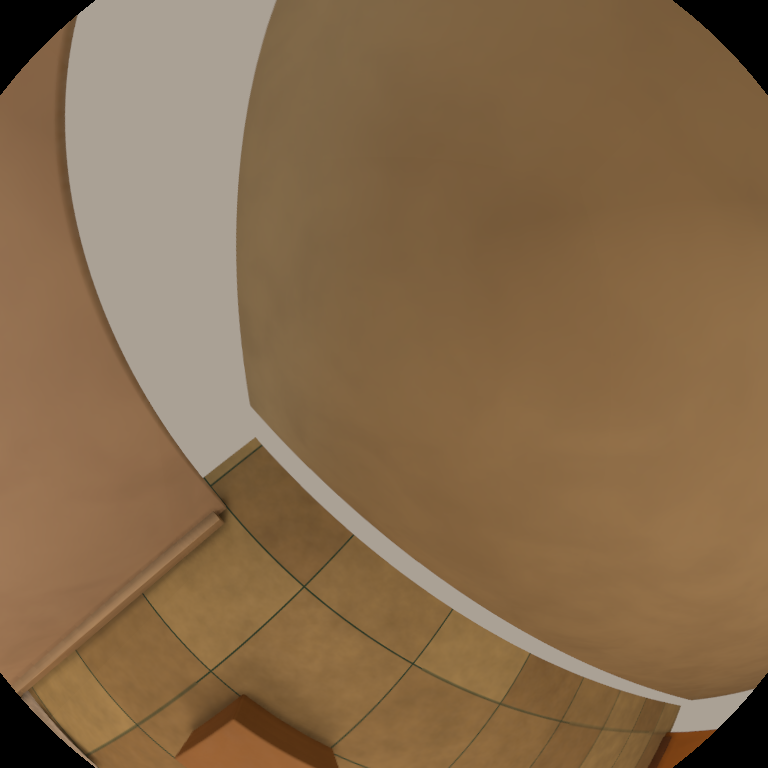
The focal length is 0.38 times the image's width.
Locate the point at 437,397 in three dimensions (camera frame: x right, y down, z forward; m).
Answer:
(0.095, 0.024, 0.506)

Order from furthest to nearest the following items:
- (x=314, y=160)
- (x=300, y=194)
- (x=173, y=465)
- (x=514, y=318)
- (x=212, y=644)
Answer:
1. (x=212, y=644)
2. (x=173, y=465)
3. (x=300, y=194)
4. (x=314, y=160)
5. (x=514, y=318)

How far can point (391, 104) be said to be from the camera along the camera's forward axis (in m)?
0.261

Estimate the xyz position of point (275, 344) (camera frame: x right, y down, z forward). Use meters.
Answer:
(-0.309, -0.113, 0.781)

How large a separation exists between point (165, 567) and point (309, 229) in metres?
1.170

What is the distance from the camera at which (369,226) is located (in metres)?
0.401

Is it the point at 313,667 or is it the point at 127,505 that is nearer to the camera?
the point at 127,505

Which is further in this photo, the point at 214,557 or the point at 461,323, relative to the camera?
the point at 214,557

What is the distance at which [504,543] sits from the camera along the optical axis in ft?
2.017

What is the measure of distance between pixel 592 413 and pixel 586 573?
496 mm

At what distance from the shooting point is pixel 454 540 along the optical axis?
0.755 m

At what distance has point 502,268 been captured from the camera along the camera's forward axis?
320 millimetres

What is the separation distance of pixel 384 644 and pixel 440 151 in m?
1.398

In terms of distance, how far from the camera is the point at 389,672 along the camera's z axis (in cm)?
72.0

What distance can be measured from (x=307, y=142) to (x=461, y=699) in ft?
6.015

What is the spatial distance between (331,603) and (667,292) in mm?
1252

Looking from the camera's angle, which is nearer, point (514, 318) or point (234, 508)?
point (514, 318)

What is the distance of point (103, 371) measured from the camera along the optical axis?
270 mm

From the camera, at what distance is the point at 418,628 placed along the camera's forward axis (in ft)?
2.844

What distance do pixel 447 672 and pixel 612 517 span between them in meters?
1.029

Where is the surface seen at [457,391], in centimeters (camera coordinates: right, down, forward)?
(12.2, 1.2, 47.1)

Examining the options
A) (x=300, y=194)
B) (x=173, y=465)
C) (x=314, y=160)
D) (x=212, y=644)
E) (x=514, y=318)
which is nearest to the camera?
(x=514, y=318)

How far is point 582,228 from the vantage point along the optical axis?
23.2 cm
